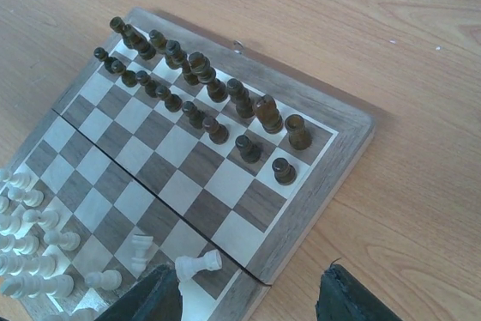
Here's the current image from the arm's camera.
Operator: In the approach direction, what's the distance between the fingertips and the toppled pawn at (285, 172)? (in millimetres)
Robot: 132 millimetres
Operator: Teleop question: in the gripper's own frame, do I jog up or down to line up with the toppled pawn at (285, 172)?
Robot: down
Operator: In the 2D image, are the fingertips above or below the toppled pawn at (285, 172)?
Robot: below
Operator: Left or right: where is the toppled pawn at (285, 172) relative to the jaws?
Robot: right
